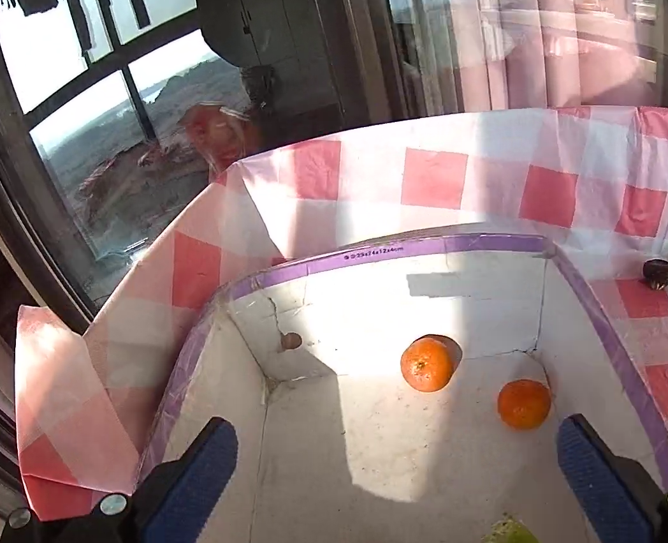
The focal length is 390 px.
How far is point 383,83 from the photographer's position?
1.125ft

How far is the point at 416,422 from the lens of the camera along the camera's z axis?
0.278 meters

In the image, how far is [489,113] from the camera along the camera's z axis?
296 millimetres

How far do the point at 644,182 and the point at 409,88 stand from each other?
26.0cm

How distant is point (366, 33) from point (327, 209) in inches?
6.75

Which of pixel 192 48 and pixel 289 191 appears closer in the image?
pixel 289 191

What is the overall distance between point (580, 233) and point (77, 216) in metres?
1.999

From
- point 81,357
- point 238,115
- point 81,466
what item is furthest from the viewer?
point 238,115

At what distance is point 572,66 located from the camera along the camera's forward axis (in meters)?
0.480

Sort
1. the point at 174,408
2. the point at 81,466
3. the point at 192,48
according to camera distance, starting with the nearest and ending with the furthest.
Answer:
the point at 81,466, the point at 174,408, the point at 192,48

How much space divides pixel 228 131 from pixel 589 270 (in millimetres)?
621

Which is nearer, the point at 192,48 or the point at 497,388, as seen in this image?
the point at 497,388

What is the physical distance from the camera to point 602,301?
308 mm

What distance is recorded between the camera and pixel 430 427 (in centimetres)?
27.1

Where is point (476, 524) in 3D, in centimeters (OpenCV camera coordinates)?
(8.8, 16.3, 20.4)

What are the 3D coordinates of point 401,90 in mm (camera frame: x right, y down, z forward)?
(62, -185, 368)

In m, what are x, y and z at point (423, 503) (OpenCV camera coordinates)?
(0.056, 0.156, 0.227)

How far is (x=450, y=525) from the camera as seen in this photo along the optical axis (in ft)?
0.687

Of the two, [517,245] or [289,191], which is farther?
[289,191]

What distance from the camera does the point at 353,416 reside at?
0.979 feet

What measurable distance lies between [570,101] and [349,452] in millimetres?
607

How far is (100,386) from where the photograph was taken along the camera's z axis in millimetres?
182

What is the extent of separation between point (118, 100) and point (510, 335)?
2.279 m
